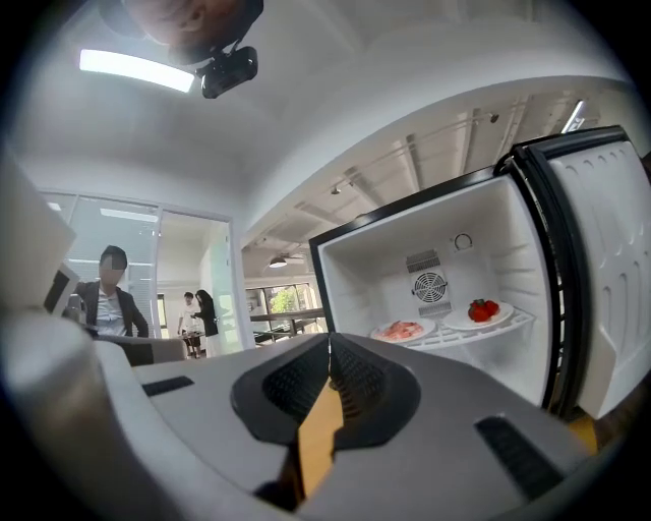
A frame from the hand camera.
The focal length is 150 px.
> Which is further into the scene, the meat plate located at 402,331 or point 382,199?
point 382,199
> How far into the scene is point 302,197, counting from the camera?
approximately 1508 millimeters
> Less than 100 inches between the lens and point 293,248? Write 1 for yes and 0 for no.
0
